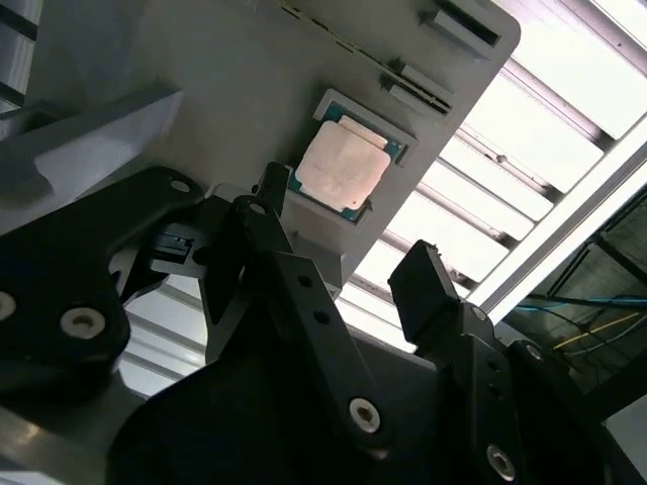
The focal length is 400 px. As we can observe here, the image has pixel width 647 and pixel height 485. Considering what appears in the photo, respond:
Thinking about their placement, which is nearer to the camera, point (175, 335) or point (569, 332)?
point (175, 335)

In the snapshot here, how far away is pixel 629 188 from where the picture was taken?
0.807 feet

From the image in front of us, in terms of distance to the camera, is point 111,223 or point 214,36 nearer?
point 111,223

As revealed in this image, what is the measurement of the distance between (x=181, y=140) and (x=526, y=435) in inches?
8.42

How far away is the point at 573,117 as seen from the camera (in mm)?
228

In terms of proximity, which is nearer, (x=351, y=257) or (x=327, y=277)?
(x=327, y=277)

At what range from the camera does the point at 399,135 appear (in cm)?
21.4

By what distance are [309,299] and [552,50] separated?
0.214m

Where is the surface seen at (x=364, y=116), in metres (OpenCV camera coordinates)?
(0.022, -0.065, 0.210)

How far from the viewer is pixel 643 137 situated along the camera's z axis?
9.12 inches

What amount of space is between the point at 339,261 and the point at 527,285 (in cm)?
13.7

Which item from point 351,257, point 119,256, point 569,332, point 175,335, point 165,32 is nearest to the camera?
point 119,256

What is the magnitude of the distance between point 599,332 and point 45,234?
65.54 inches

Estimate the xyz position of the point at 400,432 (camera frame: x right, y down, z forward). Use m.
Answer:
(0.014, 0.034, 0.069)

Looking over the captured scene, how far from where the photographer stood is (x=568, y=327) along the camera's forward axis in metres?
1.350

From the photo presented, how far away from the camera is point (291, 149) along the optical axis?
0.230m

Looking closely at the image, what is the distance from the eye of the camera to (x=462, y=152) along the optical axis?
0.238 meters

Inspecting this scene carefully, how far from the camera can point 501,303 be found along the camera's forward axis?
28.9 cm

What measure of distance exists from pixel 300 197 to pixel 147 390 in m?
0.230

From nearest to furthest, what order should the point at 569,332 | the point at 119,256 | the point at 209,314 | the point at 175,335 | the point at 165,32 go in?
the point at 119,256, the point at 209,314, the point at 165,32, the point at 175,335, the point at 569,332

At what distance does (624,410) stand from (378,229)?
1.241m

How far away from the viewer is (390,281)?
153 mm

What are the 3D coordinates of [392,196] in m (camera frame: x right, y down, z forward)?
(0.043, -0.027, 0.244)
